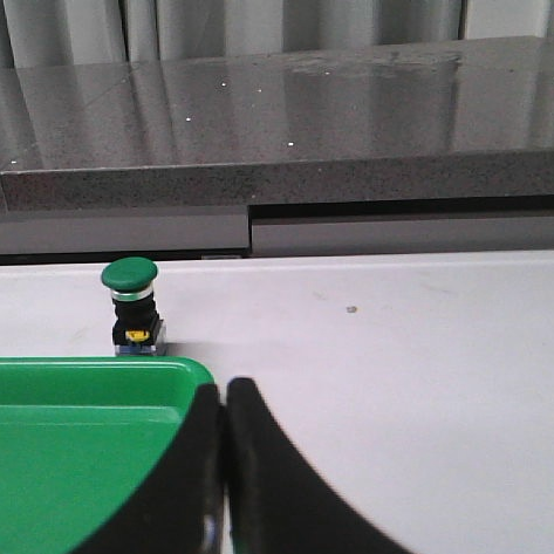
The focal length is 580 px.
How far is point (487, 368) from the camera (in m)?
0.392
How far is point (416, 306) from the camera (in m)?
0.464
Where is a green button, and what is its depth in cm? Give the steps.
Pixel: (128, 274)
Edge pixels: (102, 278), (157, 270)
Span in the image = √((157 − 102)² + (278 − 270)²) = 56 px
Real span ≈ 3.7 cm
Depth = focal length × real span ÷ span in the image = 580 × 3.7 ÷ 56 = 38.3 cm
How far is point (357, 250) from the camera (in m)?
0.549
